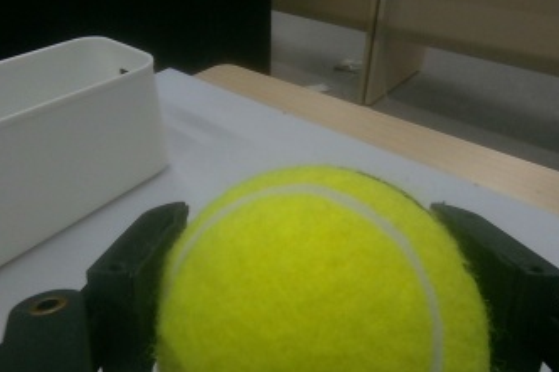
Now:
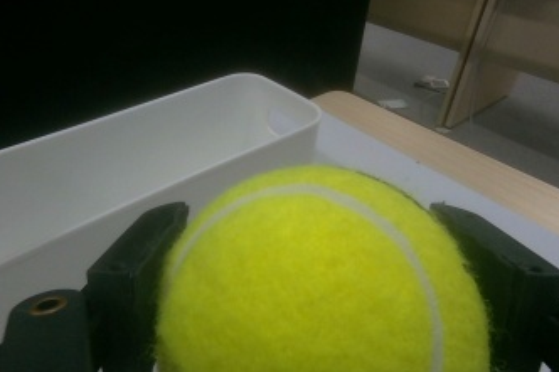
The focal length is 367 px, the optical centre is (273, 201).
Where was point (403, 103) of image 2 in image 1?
[325, 87]
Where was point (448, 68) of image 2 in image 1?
[360, 48]
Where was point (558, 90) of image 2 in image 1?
[461, 61]
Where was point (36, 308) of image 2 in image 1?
on the gripper
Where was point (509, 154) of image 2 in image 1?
[424, 122]
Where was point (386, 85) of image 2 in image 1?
[308, 71]
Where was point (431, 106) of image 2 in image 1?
[351, 87]
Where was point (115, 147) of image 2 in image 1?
out of view
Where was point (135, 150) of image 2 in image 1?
out of view
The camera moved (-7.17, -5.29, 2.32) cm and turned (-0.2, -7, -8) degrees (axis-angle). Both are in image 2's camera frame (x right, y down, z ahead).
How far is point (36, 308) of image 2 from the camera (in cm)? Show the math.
Same point in image 1: it moves with the camera, so can't triangulate
Depth by eye ≈ 5.3 cm
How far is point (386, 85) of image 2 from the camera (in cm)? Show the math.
Same point in image 1: (308, 71)
Lens distortion: small
Without the rotation = (308, 71) rotated by (0.2, 7, 8) degrees = (372, 76)
Parallax in x = 372 − 386 = -14 px
Pixels from centre = 372 − 273 = 99 px
Depth = (focal length × move right − pixels from centre × move ahead) / parallax = (367 × (-7.17) − 99 × 2.32) / (-14) = (-2631.39 − 229.68) / (-14) = -2861.07 / (-14) = 204.4 cm
